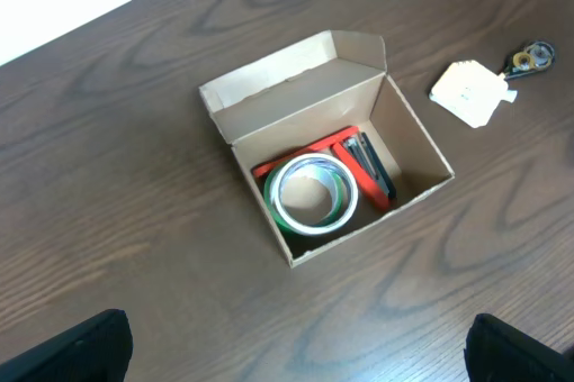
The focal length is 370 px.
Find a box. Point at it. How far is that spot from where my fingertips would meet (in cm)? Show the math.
Where the fingertips would meet: pixel (292, 332), depth ≈ 9.5 cm
Box: pixel (317, 89), depth ≈ 42.8 cm
Ahead = object depth - fingertip depth = 42.8 - 9.5 = 33.3 cm
Right of the fingertips ≈ 2.7 cm
Down from the fingertips ≈ -16.7 cm
Straight-line distance = √(ahead² + right² + down²) = √(33.3² + 2.7² + (-16.7)²) = 37.4 cm
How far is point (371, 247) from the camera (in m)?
0.455
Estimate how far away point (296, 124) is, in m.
0.415
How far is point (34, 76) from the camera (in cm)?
52.3
